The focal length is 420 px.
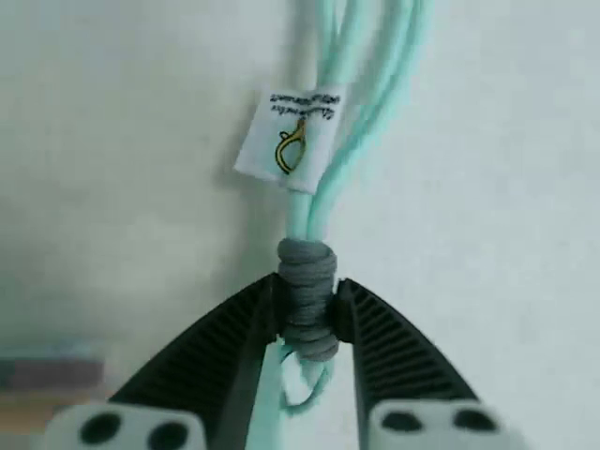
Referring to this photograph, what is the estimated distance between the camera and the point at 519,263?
16.1 cm

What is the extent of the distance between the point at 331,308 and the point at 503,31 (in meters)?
0.111

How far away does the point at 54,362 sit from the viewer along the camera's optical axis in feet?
0.530

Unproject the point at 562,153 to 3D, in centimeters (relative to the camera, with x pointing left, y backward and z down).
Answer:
(-9.1, -15.4, -2.6)

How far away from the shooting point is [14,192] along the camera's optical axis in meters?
0.150

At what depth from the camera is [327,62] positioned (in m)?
0.139

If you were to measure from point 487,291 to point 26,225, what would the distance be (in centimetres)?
17.2

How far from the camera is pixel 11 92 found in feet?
0.474

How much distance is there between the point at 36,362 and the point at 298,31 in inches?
6.13

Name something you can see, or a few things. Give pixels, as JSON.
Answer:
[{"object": "mint pull cord", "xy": [382, 101]}]

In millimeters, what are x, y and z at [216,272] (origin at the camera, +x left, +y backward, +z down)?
(35, -158, 18)

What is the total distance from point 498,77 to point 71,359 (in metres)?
0.188

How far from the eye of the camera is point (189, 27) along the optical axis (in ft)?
0.467

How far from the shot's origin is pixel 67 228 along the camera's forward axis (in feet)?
0.502

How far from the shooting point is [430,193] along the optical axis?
15.5 cm
